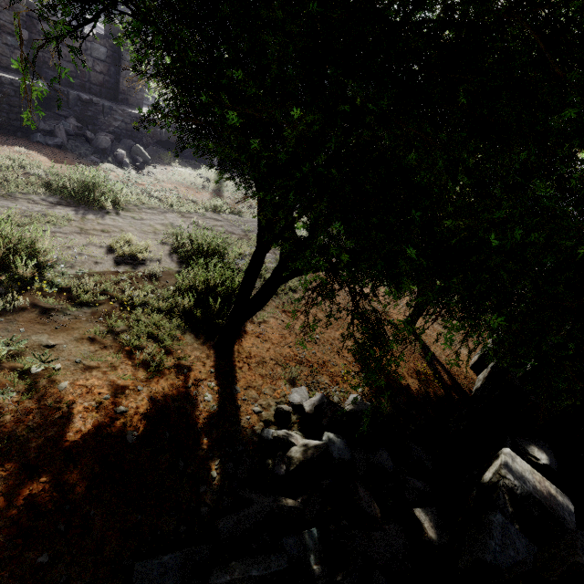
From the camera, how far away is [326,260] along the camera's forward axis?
2307 millimetres

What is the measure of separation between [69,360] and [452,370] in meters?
9.17

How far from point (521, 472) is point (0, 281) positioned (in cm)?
764

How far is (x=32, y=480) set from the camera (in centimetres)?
282

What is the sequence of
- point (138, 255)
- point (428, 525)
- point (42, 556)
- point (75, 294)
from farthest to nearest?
point (138, 255)
point (75, 294)
point (428, 525)
point (42, 556)

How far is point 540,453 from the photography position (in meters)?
3.72

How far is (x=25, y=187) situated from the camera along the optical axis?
6898mm

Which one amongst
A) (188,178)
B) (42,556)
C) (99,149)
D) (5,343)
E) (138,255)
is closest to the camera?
(42,556)

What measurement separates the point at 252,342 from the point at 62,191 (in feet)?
22.2

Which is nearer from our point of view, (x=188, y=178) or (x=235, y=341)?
(x=235, y=341)

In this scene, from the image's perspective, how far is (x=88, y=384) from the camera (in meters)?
3.81

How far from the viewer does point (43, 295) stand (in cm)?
472

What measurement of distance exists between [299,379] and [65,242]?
217 inches

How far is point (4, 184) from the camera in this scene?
22.0 ft

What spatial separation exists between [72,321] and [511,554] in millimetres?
5933

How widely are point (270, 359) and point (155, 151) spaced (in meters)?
14.4

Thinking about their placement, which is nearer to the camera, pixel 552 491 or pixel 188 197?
pixel 552 491

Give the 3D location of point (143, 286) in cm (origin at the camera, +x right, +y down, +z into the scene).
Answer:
(-303, -12, 596)

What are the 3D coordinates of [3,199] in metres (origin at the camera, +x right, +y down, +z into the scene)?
(-6.28, -2.01, 6.35)

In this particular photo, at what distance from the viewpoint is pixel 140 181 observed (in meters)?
10.7

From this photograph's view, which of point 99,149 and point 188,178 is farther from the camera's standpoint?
point 188,178

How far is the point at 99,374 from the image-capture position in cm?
400

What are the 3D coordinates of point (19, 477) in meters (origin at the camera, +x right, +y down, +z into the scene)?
(-2.61, 1.78, 2.80)
